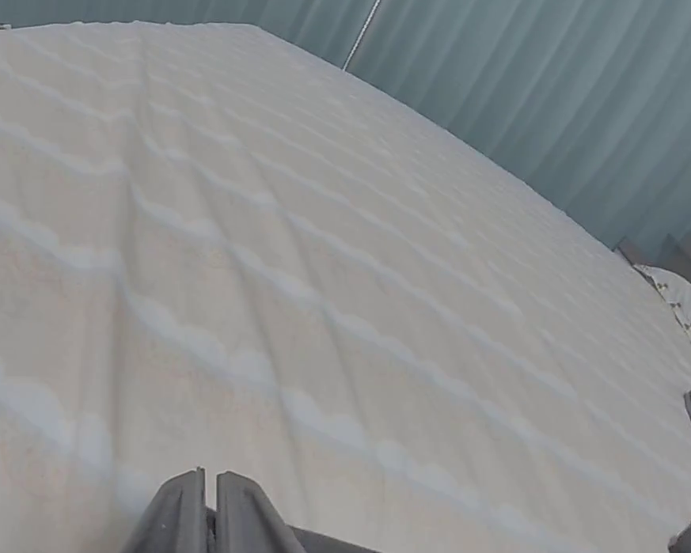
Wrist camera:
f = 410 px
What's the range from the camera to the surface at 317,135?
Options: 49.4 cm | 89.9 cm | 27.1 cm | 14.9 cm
49.4 cm
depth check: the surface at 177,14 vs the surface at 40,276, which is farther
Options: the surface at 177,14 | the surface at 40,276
the surface at 177,14
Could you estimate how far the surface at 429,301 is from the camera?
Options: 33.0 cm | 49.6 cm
33.0 cm
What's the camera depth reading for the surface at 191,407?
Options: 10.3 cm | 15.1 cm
15.1 cm
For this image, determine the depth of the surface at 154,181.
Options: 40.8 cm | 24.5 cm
24.5 cm
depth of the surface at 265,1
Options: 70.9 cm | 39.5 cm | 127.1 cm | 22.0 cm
127.1 cm
